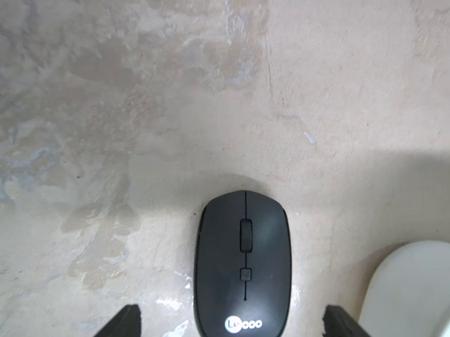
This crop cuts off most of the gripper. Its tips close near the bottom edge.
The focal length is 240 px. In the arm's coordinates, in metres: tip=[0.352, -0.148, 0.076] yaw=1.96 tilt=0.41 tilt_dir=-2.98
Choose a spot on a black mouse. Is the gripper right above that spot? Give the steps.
Black mouse: pixel (242, 270)
Spot straight below the gripper: (230, 280)
Error right in the picture ≈ 0.007 m
Error up in the picture ≈ 0.005 m
Picture right, in the arm's axes = (cos(yaw), sin(yaw)) = (cos(1.96), sin(1.96)) = (-0.379, 0.925)
Picture up, in the arm's axes = (-sin(yaw), cos(yaw)) = (-0.925, -0.379)
Move = error right × picture right + error up × picture up = 0.007 × (-0.379, 0.925) + 0.005 × (-0.925, -0.379) = (-0.007, 0.005) m
Target = tip + move = (0.352, -0.148) + (-0.007, 0.005) = (0.345, -0.143) m
Length of the move = √((-0.007)² + 0.005²) = 0.009 m
Lined up (within 0.02 m)? 0.009 < 0.02, so yes
